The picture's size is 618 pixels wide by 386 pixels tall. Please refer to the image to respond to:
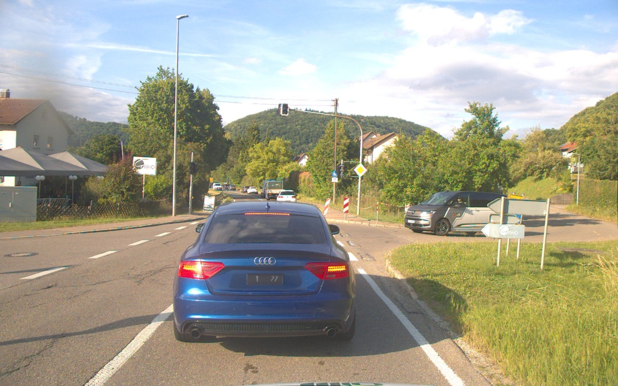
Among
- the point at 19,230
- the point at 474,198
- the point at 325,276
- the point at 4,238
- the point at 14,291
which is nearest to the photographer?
the point at 325,276

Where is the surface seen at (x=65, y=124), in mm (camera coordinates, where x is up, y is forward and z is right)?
(6550, 54314, -25981)

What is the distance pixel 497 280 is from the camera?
29.6 ft

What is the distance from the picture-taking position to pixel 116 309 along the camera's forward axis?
6.80 meters

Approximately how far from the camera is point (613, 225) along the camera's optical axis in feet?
103

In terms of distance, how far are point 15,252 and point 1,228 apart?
23.8 feet

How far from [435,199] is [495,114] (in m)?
8.35

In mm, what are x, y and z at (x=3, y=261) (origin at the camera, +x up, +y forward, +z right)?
(-1607, 12299, -7363)

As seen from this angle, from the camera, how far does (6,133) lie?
4774 cm

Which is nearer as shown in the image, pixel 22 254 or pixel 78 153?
pixel 22 254

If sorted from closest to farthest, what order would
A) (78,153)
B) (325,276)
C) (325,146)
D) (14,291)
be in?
(325,276) < (14,291) < (78,153) < (325,146)

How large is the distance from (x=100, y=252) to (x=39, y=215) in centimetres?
1237

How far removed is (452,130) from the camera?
1145 inches

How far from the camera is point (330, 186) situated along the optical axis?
185ft

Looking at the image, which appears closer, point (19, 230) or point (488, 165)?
point (19, 230)

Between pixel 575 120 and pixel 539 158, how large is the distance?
20.5 ft

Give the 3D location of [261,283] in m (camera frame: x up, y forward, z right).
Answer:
(-0.78, 4.51, -0.46)

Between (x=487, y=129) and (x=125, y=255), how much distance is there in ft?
72.6

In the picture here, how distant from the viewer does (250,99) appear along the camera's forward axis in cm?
4850

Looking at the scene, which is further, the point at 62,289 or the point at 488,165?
the point at 488,165

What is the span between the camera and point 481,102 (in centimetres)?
2911

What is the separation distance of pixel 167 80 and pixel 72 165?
45367mm

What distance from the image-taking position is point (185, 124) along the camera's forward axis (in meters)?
67.6
